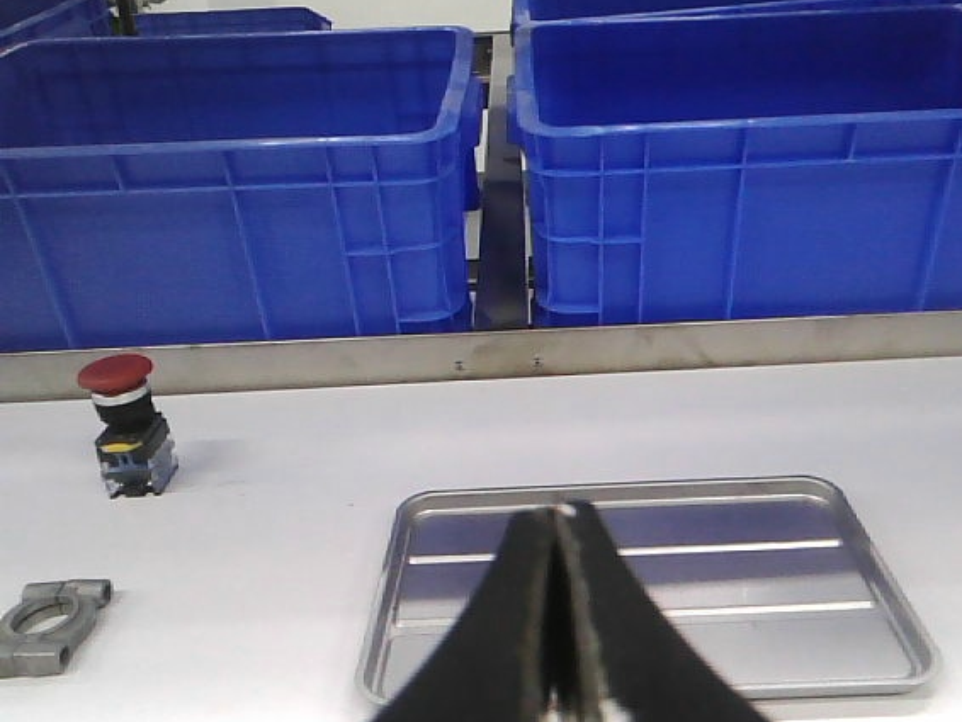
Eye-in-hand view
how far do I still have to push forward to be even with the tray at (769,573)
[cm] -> 23.7
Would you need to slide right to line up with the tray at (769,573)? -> Yes
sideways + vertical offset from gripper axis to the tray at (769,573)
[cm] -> right 10.4, then down 17.2
